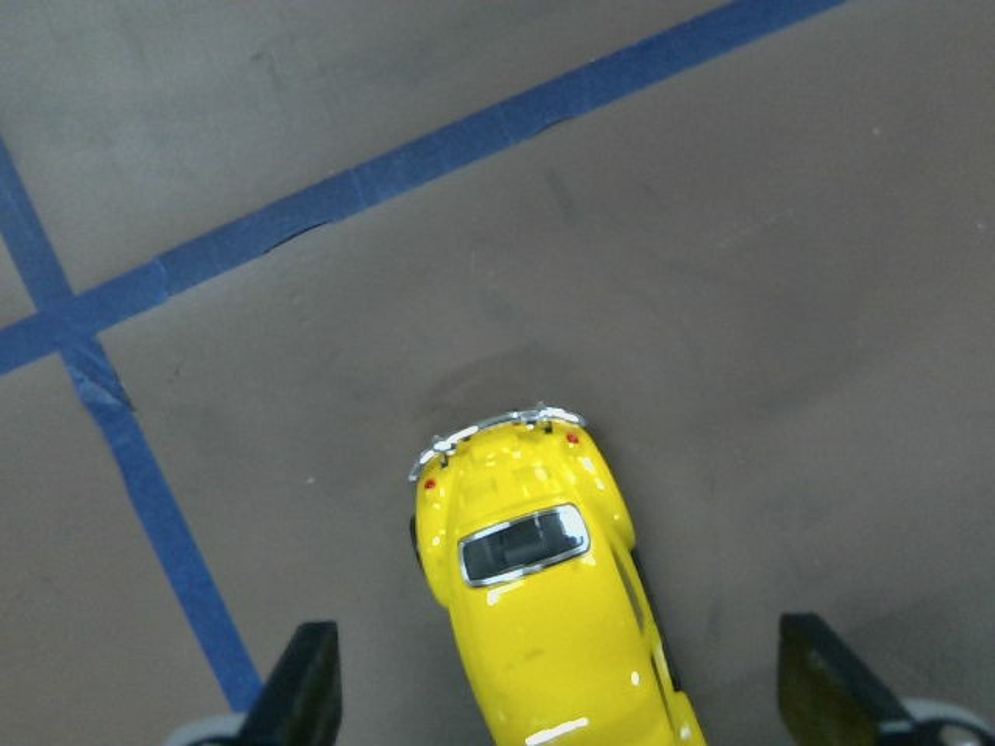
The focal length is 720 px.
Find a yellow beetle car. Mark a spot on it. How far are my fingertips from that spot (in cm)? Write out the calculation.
Where the fingertips would meet: pixel (555, 638), depth ≈ 16.0 cm
Yellow beetle car: pixel (523, 536), depth ≈ 14.7 cm
Ahead = object depth - fingertip depth = 14.7 - 16.0 = -1.3 cm
Right of the fingertips ≈ -0.8 cm
Down from the fingertips ≈ -2.5 cm
Distance = √(ahead² + right² + down²) = √((-1.3)² + (-0.8)² + (-2.5)²) = 2.9 cm
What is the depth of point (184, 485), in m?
0.177
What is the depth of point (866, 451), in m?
0.174
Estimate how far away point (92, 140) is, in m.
0.170
